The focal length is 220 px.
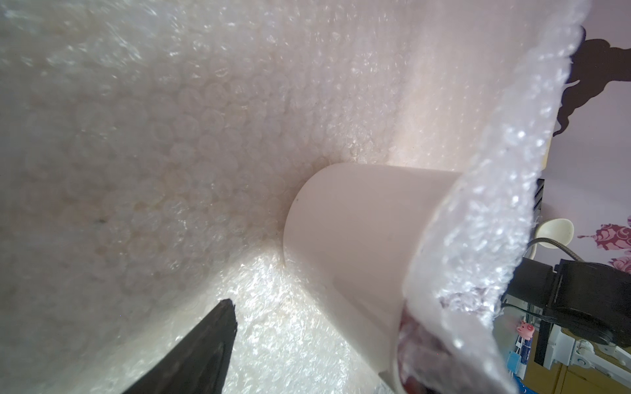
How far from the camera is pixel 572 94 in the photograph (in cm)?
46.2

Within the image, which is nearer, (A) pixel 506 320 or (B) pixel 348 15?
(B) pixel 348 15

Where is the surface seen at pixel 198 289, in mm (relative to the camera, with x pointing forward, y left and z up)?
(105, 57, -45)

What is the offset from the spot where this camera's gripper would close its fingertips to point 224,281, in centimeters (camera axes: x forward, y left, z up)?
(1.7, 4.7, 0.7)

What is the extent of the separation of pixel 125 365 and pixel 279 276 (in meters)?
0.073

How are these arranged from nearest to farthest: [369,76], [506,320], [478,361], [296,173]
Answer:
[478,361] < [296,173] < [369,76] < [506,320]

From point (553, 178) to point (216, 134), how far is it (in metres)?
0.749

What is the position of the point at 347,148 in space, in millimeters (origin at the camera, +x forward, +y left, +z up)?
(149, -21, 27)

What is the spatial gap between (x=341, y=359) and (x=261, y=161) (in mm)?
165

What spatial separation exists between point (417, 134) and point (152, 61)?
189 millimetres

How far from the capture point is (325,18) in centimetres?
12.4

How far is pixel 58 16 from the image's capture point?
0.068 meters

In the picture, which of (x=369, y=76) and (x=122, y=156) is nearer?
(x=122, y=156)

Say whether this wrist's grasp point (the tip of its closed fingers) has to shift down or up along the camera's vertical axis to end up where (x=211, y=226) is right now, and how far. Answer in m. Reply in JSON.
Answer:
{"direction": "up", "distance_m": 0.034}

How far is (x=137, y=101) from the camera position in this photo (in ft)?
0.270

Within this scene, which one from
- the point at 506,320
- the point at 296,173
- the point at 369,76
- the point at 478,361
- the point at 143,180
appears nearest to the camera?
the point at 478,361

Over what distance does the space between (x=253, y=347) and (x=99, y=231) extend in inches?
3.76

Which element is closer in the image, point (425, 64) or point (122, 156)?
point (122, 156)

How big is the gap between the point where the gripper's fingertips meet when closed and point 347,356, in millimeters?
121

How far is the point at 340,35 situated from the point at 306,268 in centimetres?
12.7

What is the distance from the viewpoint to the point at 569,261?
0.319m

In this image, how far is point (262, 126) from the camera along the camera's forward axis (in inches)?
4.41

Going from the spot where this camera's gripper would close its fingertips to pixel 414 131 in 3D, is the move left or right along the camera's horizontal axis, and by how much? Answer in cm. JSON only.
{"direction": "right", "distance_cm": 8.5}

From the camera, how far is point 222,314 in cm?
8.2

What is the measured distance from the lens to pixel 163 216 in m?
0.092

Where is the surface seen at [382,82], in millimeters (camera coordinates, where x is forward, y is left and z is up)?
(159, -47, 73)

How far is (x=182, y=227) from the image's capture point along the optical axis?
3.83 inches
